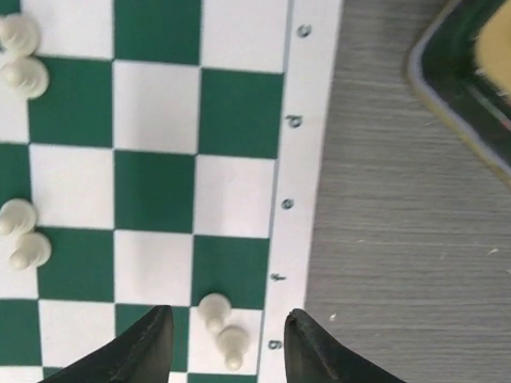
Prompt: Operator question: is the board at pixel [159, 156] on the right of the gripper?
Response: Nope

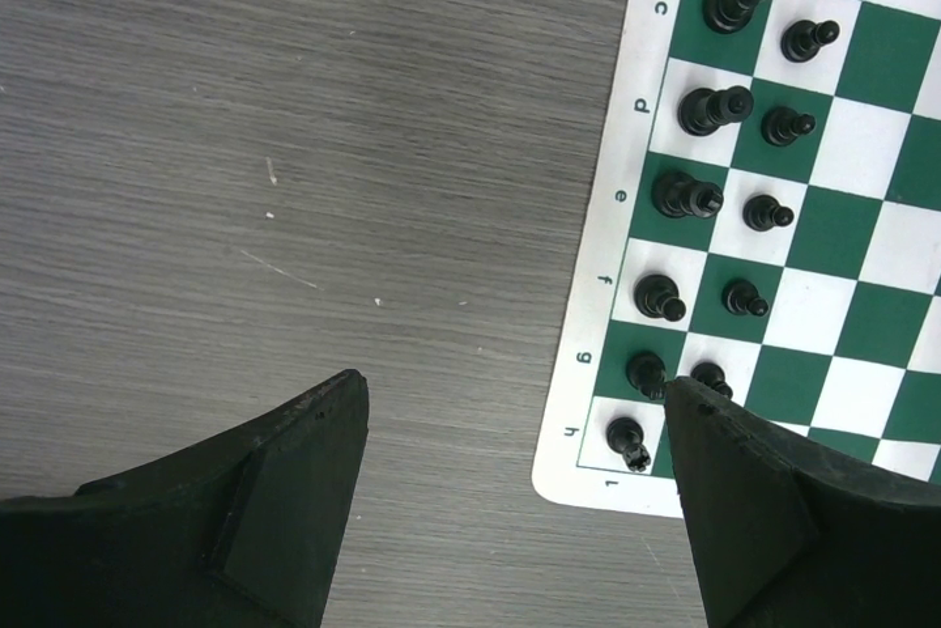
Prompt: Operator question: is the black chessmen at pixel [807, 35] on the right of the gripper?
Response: Yep

